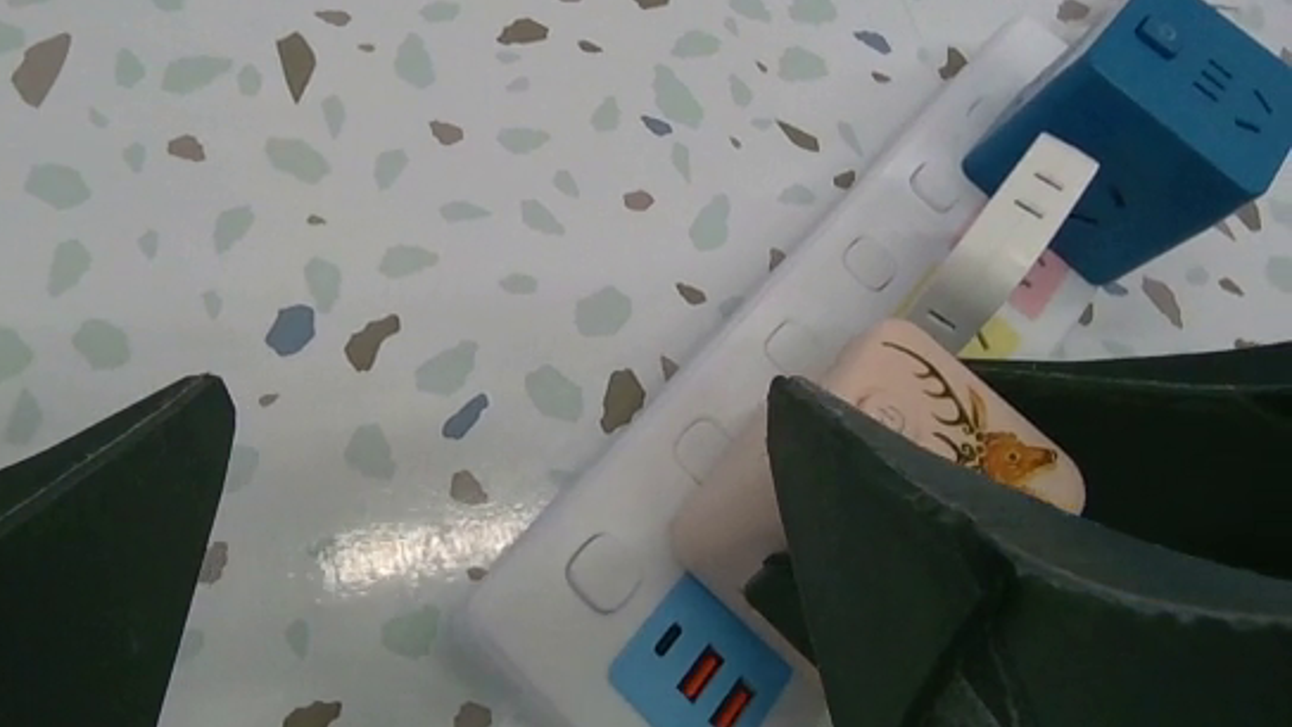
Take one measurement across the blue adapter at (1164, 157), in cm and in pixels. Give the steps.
Real size ≈ 5.9 cm
Edges: (1067, 60), (1224, 217)
Size in pixels = sqrt((1224 - 1067)^2 + (217 - 60)^2) = 222 px
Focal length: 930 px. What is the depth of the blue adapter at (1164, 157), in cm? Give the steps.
Depth = focal length * real size / size in pixels = 930 * 5.9 / 222 = 24.7 cm
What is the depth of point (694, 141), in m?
0.32
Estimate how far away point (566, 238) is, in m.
0.29
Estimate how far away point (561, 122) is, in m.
0.31
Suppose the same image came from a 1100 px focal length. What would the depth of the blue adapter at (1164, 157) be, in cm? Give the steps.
Depth = focal length * real size / size in pixels = 1100 * 5.9 / 222 = 29.2 cm
